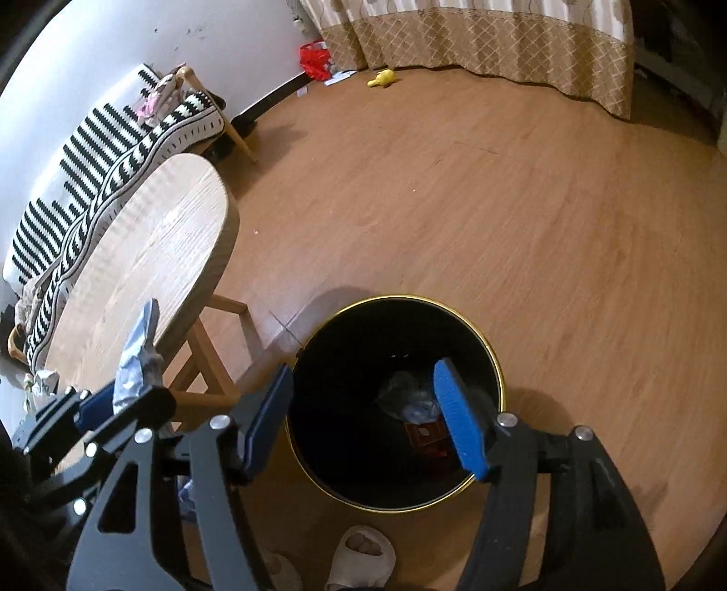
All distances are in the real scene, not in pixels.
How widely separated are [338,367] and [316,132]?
1.18 meters

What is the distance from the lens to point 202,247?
175 mm

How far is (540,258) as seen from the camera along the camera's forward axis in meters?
0.54

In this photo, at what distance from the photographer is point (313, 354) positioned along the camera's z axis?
33.1cm

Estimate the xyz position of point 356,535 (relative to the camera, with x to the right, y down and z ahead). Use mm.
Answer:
(-18, 450, 380)

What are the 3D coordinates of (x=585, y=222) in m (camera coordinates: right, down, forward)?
(0.571, -0.194, 0.534)

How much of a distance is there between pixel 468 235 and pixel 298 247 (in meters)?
0.48

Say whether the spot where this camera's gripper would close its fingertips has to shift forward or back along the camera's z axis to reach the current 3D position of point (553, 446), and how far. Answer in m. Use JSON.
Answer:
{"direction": "back", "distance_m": 0.067}

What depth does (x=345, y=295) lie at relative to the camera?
26.20 inches

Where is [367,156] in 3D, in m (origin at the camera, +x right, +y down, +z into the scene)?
(0.006, -0.509, 0.906)

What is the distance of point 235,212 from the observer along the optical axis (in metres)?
0.20

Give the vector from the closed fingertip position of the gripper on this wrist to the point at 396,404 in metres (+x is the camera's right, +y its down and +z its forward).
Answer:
(0.053, 0.150, 0.328)

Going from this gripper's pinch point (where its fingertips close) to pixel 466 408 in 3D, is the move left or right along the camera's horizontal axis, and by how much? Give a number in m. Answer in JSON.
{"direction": "right", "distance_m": 0.031}

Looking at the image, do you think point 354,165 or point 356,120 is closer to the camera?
point 354,165

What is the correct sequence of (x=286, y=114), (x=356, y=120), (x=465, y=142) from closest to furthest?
(x=465, y=142), (x=356, y=120), (x=286, y=114)

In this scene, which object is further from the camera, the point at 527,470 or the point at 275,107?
the point at 275,107

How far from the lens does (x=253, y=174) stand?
113.0 centimetres

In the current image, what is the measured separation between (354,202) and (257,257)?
353 millimetres

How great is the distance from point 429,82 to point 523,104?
0.54 meters

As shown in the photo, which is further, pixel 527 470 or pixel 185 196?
pixel 185 196

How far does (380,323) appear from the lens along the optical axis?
1.202ft

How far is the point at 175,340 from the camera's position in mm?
158

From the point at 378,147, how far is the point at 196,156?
0.76 metres

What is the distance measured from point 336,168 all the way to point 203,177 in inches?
29.96

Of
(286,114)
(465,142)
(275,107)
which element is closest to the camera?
(465,142)

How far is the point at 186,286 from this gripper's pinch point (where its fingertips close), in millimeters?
135

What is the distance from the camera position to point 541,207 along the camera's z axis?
59.6 centimetres
